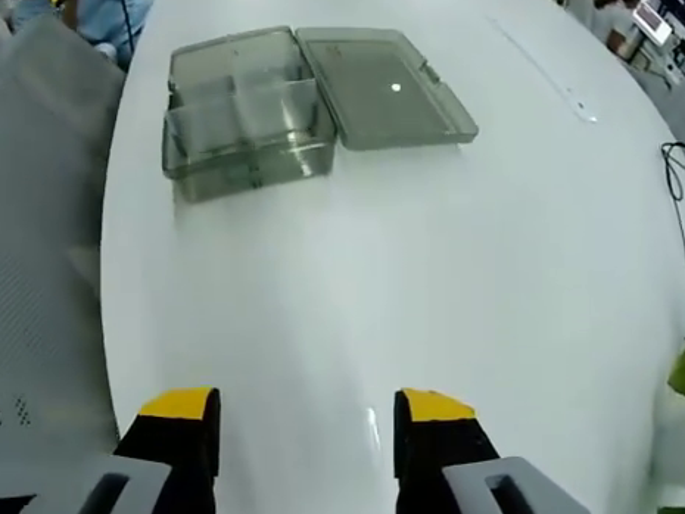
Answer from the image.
Q: Depth reading at the surface at column 320, row 53 (centimetres)? A rough figure will do. Number only.
A: 24
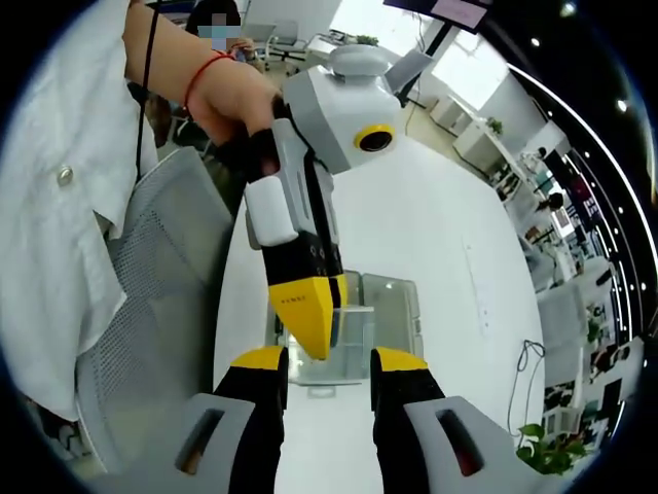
Q: Depth reading at the surface at column 184, row 324 (centimetres)? A rough figure will do. Number only.
A: 23
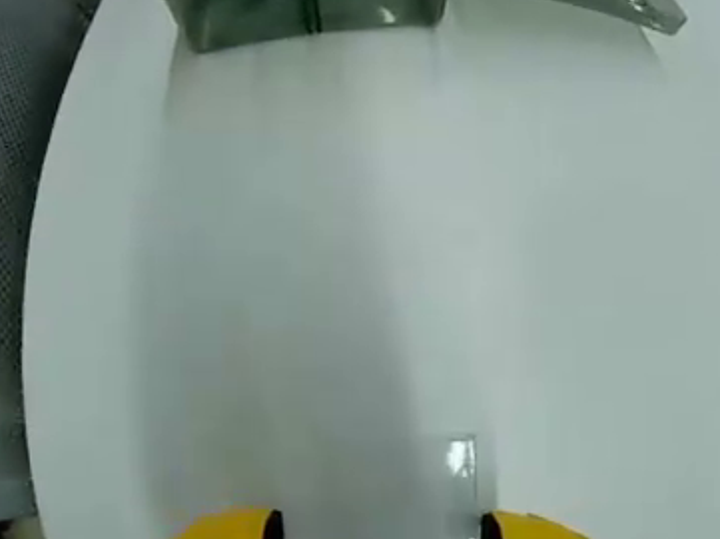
Q: Depth reading at the surface at column 483, row 218 (centimetres)? A rough figure will do. Number only.
A: 14
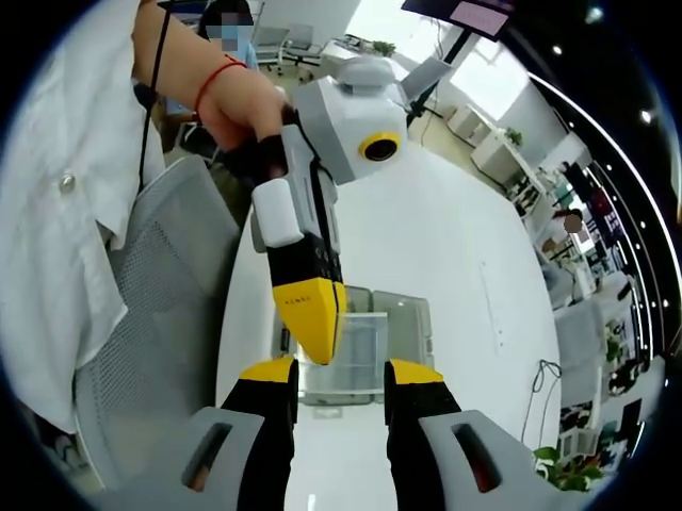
Q: Depth reading at the surface at column 318, row 68 (centimetres)? A rough figure will do. Number only.
A: 235
